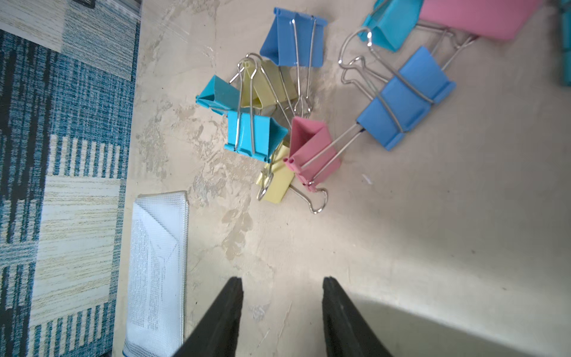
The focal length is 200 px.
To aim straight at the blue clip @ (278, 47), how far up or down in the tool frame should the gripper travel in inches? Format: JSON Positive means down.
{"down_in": -4.0}
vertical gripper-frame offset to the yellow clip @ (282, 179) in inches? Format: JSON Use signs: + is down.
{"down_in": -0.2}
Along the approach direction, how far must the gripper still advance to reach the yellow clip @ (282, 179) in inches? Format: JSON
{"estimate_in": 3.9}
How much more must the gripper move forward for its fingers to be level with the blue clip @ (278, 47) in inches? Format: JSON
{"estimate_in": 4.1}
